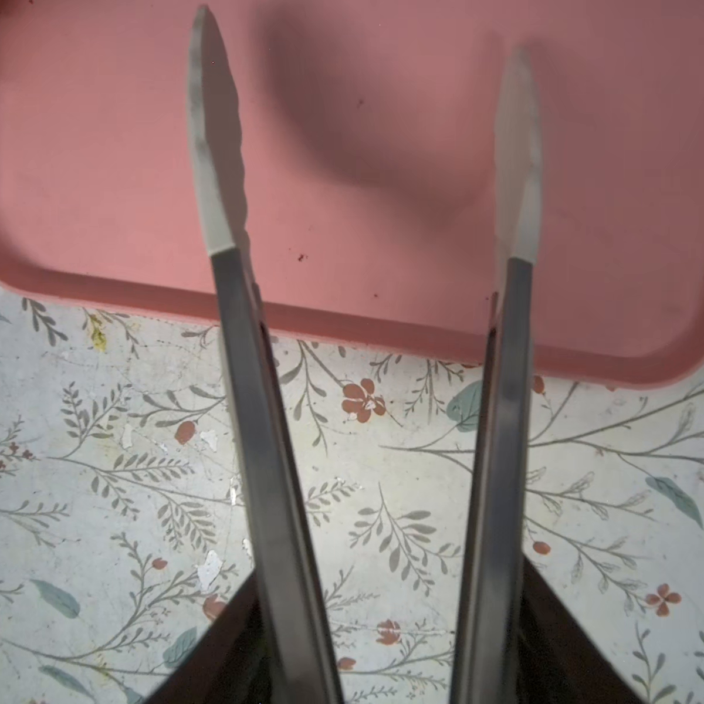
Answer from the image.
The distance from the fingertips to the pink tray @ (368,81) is 156 mm.
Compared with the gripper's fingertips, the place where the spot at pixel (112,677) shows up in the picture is lower.
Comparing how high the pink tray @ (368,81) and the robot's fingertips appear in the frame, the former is higher.
